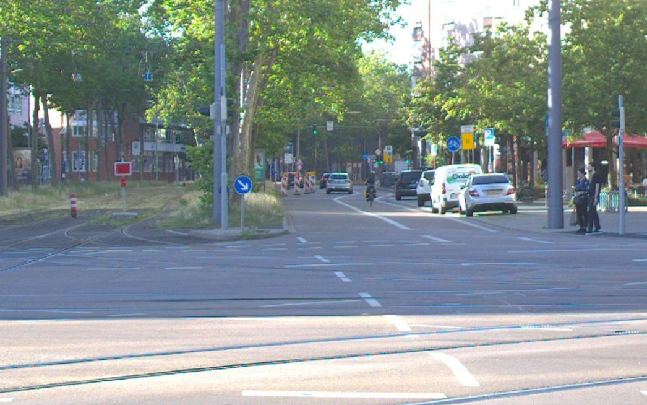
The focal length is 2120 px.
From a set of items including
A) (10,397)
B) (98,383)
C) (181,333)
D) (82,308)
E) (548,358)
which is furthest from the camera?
(82,308)

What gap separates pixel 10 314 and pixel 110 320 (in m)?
1.56

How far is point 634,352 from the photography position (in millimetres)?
17788

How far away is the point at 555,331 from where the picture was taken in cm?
2065

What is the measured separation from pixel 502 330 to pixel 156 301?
661 centimetres

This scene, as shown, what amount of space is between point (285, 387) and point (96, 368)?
2.72 m

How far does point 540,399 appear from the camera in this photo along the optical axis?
1461 cm

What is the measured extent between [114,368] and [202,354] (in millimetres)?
1421

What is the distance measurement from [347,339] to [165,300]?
6.73 metres

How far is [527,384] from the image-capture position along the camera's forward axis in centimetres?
1564

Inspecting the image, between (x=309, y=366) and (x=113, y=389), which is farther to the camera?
(x=309, y=366)

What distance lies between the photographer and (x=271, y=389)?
15093 mm

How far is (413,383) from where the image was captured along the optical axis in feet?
50.8

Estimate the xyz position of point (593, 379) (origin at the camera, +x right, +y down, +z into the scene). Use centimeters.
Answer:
(203, 132, 1587)

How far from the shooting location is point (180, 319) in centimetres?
2286

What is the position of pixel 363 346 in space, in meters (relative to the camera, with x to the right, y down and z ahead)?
(0.36, 1.30, 19.37)

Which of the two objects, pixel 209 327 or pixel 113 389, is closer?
pixel 113 389

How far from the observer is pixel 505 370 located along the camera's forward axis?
16.3 metres

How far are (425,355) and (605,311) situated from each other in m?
6.03

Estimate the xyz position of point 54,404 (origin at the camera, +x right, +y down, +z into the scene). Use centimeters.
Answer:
(-180, 134, 1431)

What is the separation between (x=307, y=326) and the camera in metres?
21.7

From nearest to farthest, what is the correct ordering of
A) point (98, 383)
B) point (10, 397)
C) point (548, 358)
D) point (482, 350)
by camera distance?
point (10, 397) → point (98, 383) → point (548, 358) → point (482, 350)

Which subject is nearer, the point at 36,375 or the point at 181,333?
the point at 36,375
